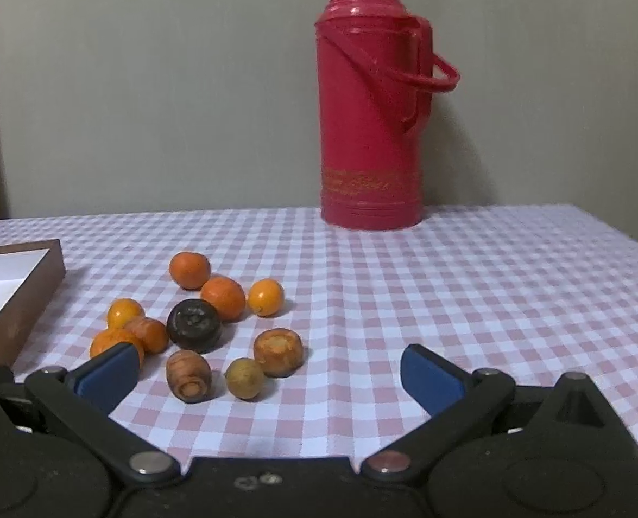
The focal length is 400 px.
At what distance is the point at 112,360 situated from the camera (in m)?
0.106

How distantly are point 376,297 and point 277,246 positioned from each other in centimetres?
17.0

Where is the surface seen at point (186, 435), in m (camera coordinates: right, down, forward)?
(-0.074, 0.103, 0.210)

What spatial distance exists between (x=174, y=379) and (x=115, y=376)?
129 mm

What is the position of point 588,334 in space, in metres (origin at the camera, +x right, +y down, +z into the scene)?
(0.233, 0.065, 0.286)

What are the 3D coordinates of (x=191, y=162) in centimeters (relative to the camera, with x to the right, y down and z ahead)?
(-21.7, -16.6, 66.1)

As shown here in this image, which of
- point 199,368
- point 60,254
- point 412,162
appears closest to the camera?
point 199,368

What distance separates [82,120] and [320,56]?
0.457m

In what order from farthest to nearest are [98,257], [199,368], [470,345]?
[98,257] → [470,345] → [199,368]

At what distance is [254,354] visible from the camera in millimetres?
264

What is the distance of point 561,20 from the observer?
54.9 centimetres

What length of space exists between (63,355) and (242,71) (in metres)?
0.518

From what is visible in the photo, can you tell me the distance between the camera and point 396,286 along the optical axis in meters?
0.389

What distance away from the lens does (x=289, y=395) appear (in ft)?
0.812

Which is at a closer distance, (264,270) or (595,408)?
(595,408)

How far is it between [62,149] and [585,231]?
925 millimetres

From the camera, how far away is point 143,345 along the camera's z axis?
27.2 cm

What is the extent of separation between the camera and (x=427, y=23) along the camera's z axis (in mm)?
422

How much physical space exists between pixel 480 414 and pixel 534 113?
2.325ft

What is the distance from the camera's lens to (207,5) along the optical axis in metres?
0.561

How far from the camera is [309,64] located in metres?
0.601

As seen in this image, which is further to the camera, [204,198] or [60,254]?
[204,198]
